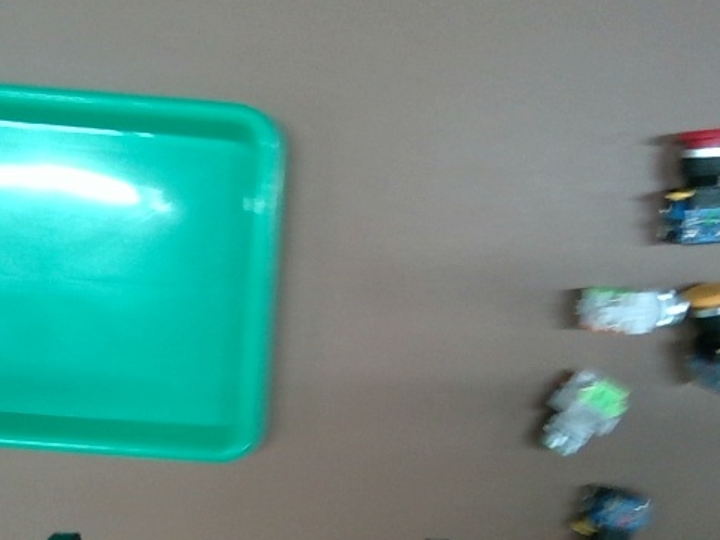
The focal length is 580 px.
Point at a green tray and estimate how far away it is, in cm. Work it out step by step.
Location: (43, 264)
Opposite edges: (22, 445), (48, 90)
Size in pixels = sqrt((48 - 22)**2 + (445 - 90)**2) = 356 px
Physical size ~ 24.9 cm
Depth = focal length * physical size / size in pixels = 580 * 24.9 / 356 = 40.6 cm
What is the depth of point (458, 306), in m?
0.439
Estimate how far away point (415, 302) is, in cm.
43.6
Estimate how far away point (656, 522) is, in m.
0.488
